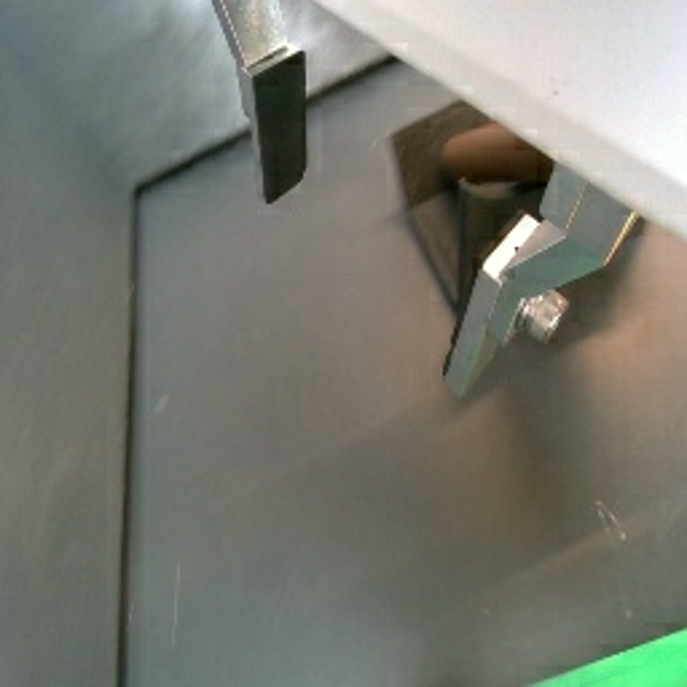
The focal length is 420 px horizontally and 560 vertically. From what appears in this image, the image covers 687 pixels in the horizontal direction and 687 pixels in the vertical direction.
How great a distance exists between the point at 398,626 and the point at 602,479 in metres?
0.107

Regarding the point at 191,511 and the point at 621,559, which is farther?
the point at 191,511

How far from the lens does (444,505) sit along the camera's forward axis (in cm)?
20.4

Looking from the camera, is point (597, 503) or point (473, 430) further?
point (473, 430)

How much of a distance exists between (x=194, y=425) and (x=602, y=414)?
0.225m

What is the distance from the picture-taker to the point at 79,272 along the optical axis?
0.294m

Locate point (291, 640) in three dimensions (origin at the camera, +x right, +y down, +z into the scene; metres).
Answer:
(-0.021, 0.102, 0.193)

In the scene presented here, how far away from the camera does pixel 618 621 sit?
16.9 centimetres

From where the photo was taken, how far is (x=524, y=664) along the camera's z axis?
16.9 centimetres

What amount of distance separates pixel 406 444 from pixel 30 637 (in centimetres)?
18.4

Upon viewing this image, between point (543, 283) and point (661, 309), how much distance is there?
175 mm

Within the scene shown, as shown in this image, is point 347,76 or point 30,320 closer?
point 30,320

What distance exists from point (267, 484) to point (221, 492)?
2.7cm

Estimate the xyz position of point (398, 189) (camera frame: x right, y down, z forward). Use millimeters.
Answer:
(46, -87, 310)

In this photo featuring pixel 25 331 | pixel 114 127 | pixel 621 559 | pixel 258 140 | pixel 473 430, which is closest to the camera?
pixel 258 140

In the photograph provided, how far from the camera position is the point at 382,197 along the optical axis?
1.016 ft

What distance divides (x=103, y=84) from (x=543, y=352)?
38.8 centimetres

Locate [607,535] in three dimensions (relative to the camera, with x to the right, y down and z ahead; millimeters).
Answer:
(120, 62, 183)

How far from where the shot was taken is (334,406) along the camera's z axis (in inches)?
9.52

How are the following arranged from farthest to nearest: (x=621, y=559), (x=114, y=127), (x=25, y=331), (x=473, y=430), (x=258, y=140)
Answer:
(x=114, y=127) > (x=25, y=331) > (x=473, y=430) > (x=621, y=559) > (x=258, y=140)

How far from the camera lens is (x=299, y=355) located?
26.3 centimetres

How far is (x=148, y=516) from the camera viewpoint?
0.776ft

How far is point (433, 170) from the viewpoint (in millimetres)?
285
